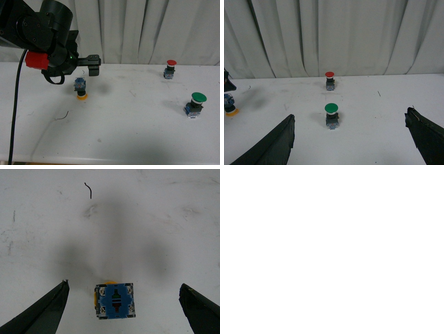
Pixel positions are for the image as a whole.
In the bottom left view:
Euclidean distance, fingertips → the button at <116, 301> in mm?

28

